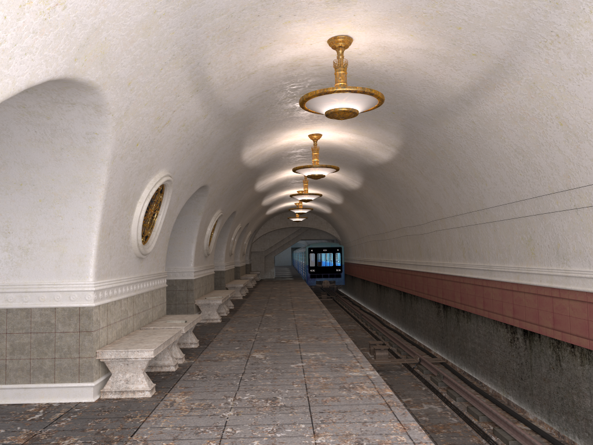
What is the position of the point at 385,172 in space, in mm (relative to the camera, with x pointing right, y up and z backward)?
(2166, 1213, -12435)

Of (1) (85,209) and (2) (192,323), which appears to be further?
(2) (192,323)

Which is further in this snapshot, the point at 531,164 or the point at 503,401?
the point at 503,401

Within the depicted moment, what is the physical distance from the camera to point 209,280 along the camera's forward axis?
13.8 meters

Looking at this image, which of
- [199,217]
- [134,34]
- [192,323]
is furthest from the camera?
[199,217]

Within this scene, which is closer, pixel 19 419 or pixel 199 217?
pixel 19 419

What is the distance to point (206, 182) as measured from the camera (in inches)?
388

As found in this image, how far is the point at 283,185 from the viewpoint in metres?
18.2

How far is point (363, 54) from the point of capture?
6545 mm

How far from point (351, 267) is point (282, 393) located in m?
22.1

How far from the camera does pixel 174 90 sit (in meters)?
5.46

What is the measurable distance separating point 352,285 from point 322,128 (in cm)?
1811

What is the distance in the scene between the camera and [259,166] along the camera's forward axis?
41.5ft

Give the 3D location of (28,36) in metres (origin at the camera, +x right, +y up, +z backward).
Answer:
(-1.60, 1.11, -3.07)

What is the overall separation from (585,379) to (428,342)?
6.97 meters

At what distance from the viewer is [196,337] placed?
27.8ft

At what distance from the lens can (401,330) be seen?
52.6ft

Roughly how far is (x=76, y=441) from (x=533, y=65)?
18.0 ft

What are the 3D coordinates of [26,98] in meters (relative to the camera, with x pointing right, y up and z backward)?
(-2.28, 1.04, -4.33)

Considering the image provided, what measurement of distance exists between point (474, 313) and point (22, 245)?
797 cm

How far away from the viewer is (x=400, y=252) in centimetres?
1566

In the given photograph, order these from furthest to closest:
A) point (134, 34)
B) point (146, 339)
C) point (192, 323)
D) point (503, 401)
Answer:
point (503, 401) > point (192, 323) > point (146, 339) > point (134, 34)

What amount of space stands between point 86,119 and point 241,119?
11.9 feet
